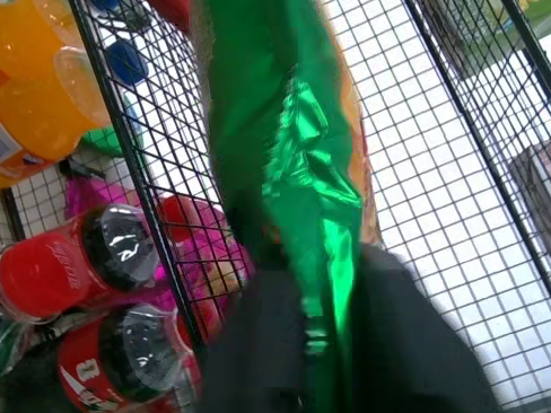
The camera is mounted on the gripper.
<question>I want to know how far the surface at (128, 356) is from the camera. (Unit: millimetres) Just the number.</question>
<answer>244</answer>
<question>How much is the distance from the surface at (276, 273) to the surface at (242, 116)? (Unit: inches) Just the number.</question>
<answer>1.6</answer>
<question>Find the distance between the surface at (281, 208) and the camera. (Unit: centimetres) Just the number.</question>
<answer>8.3</answer>
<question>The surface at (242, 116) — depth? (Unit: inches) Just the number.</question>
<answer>3.9</answer>
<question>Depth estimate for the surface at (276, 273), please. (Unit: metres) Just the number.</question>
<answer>0.075</answer>
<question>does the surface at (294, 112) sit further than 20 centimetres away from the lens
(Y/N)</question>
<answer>N</answer>
